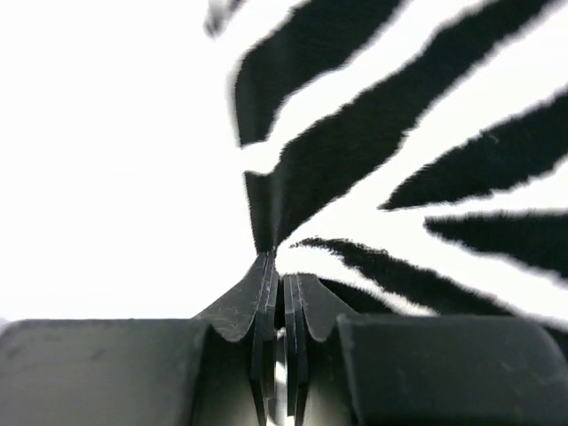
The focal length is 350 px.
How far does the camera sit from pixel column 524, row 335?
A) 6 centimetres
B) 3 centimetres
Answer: B
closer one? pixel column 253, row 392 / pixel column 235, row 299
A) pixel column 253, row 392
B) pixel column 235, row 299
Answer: A
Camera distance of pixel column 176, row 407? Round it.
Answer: 3 centimetres
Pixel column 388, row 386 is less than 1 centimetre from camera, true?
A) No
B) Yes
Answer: A
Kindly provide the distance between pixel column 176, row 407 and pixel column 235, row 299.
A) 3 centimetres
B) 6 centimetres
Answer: B
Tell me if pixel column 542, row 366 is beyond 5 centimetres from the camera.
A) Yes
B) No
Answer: B
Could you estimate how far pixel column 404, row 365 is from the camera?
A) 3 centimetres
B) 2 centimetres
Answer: A
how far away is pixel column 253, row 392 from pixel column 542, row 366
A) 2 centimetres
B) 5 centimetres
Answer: B
